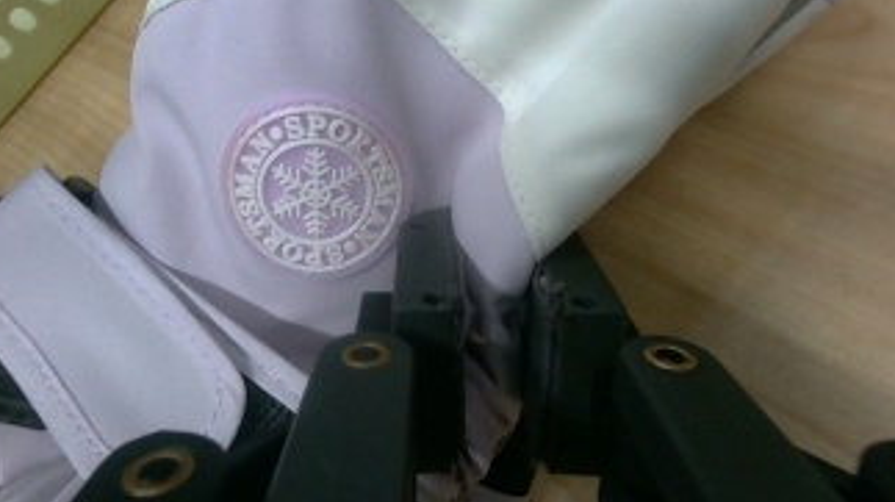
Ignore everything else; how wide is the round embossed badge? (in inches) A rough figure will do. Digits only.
1
